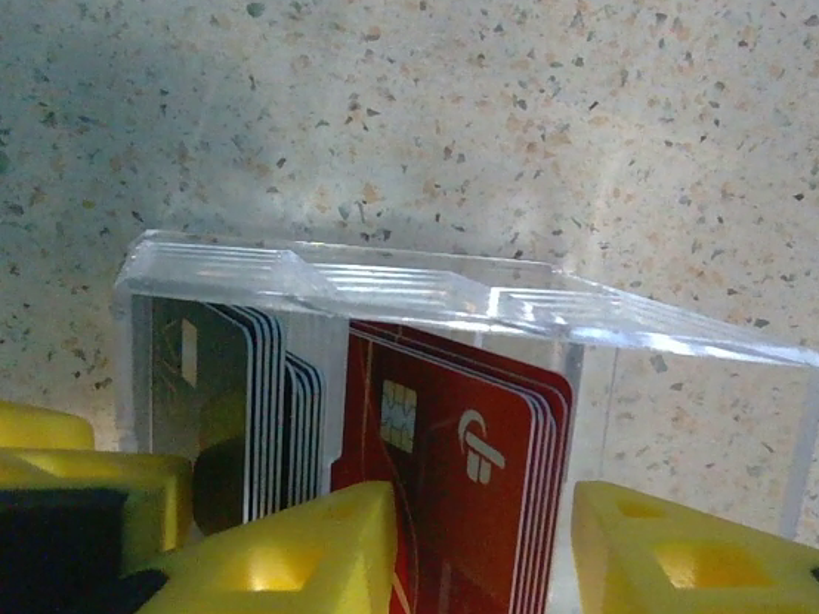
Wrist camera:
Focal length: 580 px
**Measure how far the red cards at (459,437) is from the gripper's fingertips. Give it in meters.**
0.015 m

